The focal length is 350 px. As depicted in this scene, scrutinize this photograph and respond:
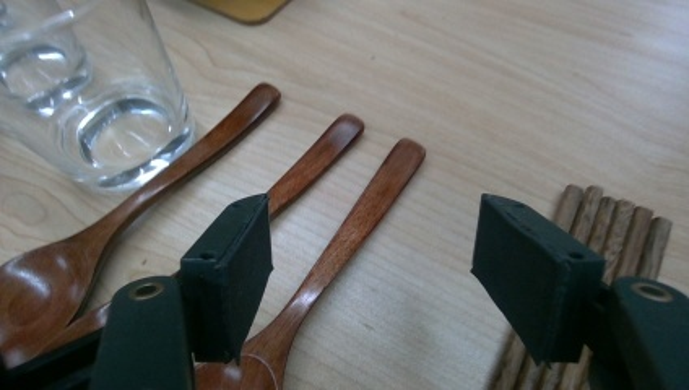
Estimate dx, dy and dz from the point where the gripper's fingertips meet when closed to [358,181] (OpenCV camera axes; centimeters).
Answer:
(-0.2, -1.3, 6.0)

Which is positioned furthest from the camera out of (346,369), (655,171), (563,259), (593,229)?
(655,171)

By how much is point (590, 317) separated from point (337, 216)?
109 mm

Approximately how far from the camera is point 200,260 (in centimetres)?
6.7

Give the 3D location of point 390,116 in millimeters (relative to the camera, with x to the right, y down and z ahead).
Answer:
(26, -43, 193)

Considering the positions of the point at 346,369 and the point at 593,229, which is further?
the point at 593,229

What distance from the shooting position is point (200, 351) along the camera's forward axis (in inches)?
2.76

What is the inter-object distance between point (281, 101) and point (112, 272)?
0.116 metres

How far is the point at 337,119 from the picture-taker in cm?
18.5

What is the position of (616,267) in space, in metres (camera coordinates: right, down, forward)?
(0.115, 0.031, 0.147)

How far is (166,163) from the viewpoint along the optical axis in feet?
0.547

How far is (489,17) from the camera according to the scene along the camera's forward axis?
23.8cm

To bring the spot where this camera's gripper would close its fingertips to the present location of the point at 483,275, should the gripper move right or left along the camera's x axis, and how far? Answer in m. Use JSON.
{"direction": "right", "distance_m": 0.029}

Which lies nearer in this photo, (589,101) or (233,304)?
(233,304)

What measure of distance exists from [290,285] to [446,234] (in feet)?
0.238

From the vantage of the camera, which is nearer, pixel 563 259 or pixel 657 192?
pixel 563 259

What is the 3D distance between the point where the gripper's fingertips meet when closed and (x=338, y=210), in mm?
54

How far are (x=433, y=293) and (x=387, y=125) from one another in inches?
3.55

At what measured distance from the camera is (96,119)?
177 mm

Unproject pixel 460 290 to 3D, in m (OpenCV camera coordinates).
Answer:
(0.049, 0.040, 0.147)

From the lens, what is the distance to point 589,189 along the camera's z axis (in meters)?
0.166

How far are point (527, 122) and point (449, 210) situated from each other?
7.5 cm

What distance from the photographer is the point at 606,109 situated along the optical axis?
0.199 metres

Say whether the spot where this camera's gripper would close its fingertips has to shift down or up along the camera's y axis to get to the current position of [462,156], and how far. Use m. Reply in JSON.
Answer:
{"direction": "up", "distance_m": 0.026}

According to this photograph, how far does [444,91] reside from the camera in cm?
20.3

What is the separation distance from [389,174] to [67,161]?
0.149m

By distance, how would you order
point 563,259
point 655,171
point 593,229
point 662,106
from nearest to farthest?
point 563,259 < point 593,229 < point 655,171 < point 662,106
